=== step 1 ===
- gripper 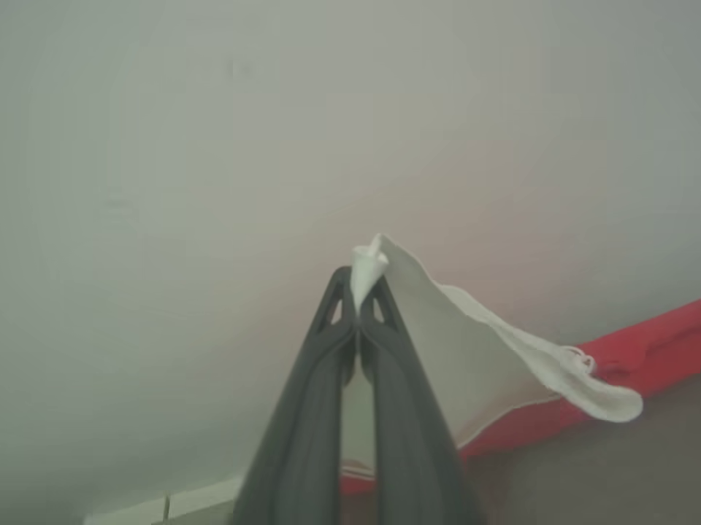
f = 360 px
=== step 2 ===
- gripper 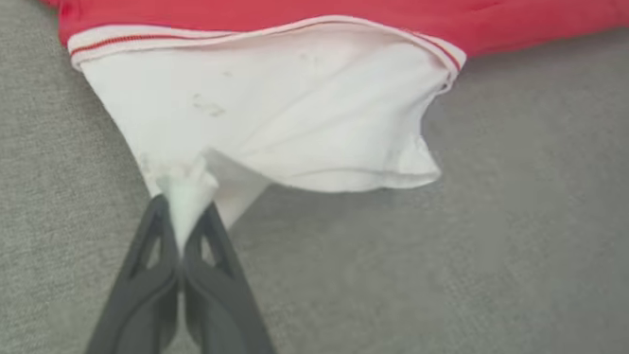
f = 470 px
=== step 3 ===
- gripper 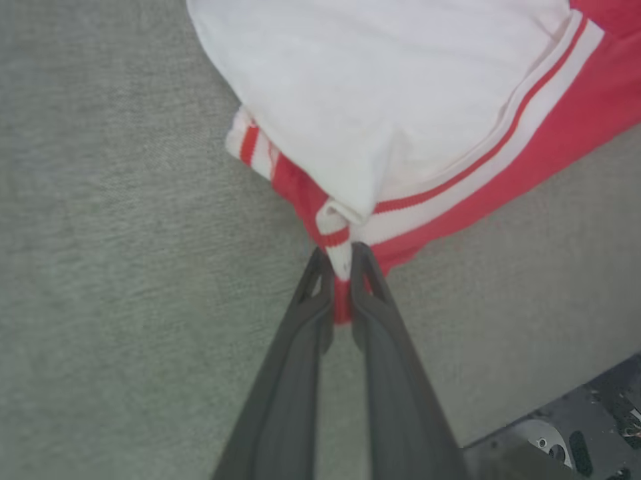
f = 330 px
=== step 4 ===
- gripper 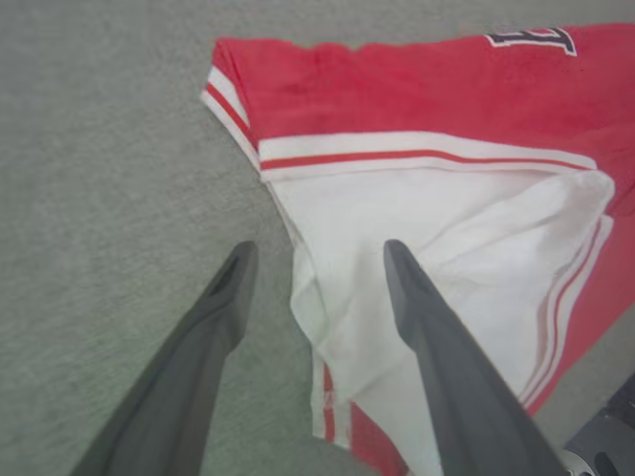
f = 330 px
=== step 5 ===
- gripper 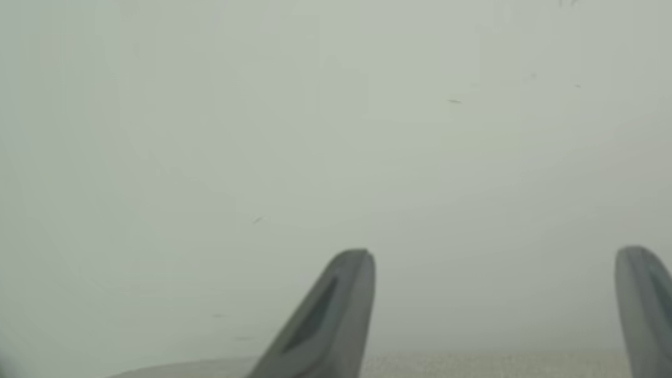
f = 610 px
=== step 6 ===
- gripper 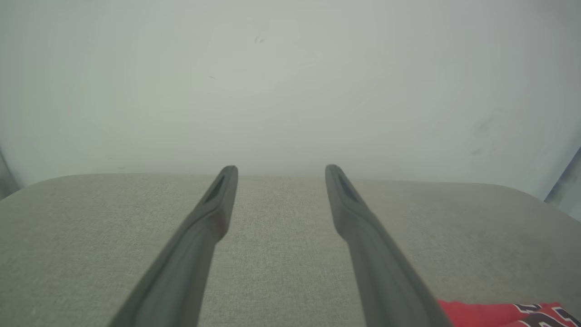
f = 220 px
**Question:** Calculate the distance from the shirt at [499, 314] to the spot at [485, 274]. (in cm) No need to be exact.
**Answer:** 6

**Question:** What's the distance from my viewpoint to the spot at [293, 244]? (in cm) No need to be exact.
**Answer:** 28

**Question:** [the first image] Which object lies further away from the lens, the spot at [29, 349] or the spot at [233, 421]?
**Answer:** spot at [233, 421]

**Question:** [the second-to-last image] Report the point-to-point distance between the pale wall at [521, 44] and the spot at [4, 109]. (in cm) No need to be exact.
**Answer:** 51

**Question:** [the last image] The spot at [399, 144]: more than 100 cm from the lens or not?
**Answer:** no

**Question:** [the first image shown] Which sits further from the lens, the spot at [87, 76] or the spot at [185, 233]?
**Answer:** spot at [185, 233]

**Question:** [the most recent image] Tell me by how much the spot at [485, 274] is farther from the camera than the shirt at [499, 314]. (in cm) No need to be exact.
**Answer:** 5

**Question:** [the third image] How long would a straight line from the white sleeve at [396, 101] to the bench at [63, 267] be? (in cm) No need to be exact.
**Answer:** 13

